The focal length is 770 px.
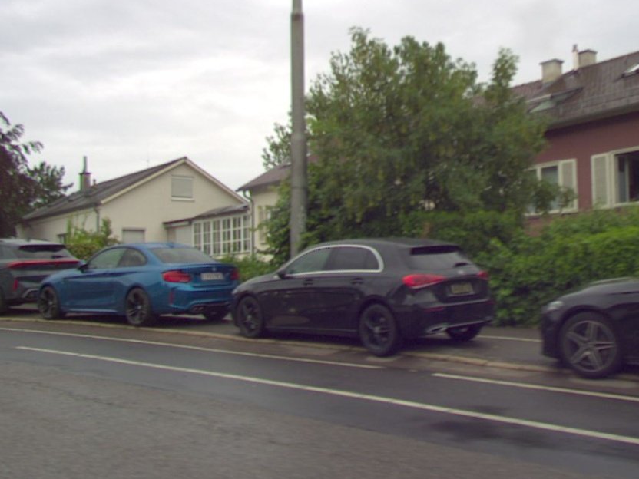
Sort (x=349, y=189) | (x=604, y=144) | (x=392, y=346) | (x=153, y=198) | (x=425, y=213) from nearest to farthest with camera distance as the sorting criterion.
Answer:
(x=392, y=346)
(x=425, y=213)
(x=349, y=189)
(x=604, y=144)
(x=153, y=198)

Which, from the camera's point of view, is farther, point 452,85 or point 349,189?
point 452,85

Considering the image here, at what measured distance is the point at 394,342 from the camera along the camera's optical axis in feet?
30.6

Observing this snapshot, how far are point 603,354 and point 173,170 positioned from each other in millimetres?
36774

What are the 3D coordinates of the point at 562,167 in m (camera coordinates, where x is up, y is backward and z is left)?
(1.93, -20.63, -6.76)

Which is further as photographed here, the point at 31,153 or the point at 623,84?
the point at 31,153

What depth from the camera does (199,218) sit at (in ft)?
141

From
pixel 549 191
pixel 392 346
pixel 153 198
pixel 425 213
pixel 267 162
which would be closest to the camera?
pixel 392 346

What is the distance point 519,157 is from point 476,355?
589 cm

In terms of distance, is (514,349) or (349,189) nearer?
(514,349)

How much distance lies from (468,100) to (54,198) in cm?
5244

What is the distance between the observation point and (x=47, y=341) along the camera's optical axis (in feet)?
43.0

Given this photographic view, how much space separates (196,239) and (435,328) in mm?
31216

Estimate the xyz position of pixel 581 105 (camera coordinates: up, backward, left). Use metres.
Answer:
(3.58, -20.31, -7.16)

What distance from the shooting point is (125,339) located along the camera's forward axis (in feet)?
42.7

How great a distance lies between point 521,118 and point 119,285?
307 inches

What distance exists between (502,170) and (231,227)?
2759 cm

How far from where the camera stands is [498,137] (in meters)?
14.3

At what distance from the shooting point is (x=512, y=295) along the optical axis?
11.8 meters

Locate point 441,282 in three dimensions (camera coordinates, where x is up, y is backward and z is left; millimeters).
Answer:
(-503, -9147, -1485)

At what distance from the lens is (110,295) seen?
45.7 ft

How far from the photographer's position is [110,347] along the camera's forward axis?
12.1 meters

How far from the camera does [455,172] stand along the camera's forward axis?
14231 millimetres
